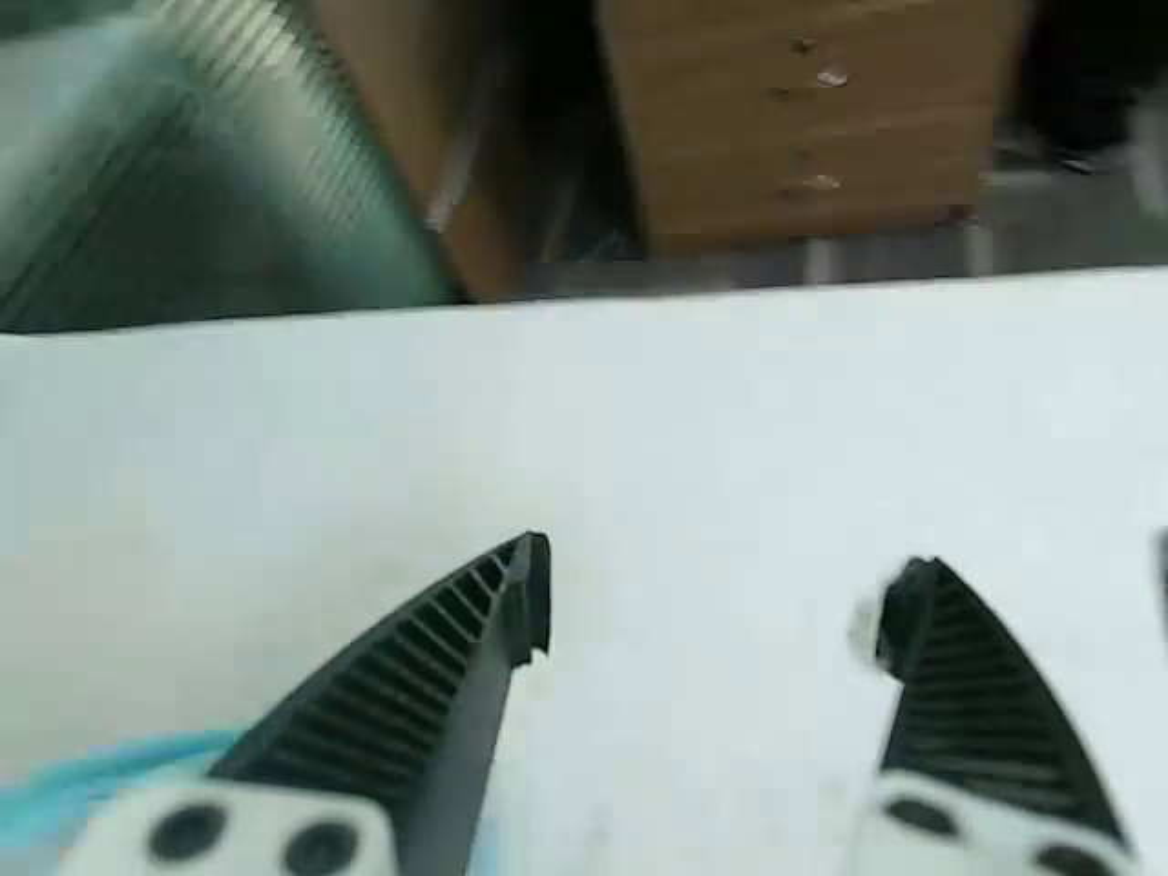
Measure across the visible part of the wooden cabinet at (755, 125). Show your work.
True span ≈ 58.7 cm
Edge pixels: (621, 125), (991, 125)
Span in the image = 991 − 621 = 370 px
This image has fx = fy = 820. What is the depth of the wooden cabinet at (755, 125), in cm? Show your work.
Depth = focal length × true span ÷ span in the image = 820 × 58.7 ÷ 370 = 130.1 cm
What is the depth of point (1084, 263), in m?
1.35
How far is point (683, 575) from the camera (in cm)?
38.3
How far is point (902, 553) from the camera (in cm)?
36.4
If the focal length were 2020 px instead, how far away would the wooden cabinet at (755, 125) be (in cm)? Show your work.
Depth = focal length × true span ÷ span in the image = 2020 × 58.7 ÷ 370 = 320.5 cm
